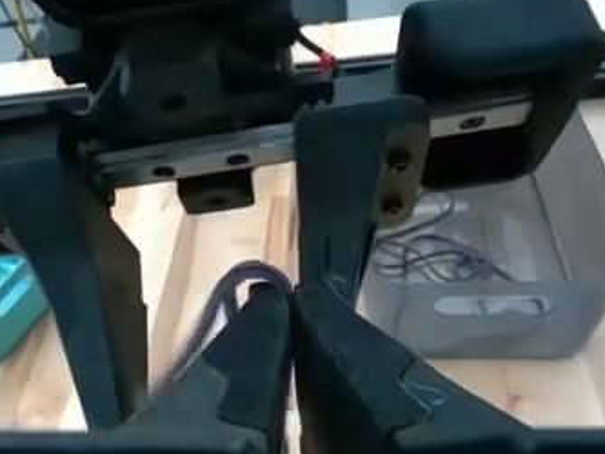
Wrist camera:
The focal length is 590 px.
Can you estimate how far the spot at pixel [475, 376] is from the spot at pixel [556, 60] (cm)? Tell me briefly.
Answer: About 25.8 centimetres.
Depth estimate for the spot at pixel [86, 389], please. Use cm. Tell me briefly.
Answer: That's 12.3 centimetres.
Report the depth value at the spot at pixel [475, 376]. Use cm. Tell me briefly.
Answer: The spot at pixel [475, 376] sits about 35.3 centimetres away.
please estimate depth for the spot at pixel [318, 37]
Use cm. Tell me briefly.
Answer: It's roughly 62.0 centimetres from the lens.
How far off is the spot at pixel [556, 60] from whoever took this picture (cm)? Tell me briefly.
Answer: About 12.9 centimetres from the camera.
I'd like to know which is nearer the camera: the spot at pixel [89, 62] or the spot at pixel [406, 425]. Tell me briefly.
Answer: Pretty sure it's the spot at pixel [406, 425].
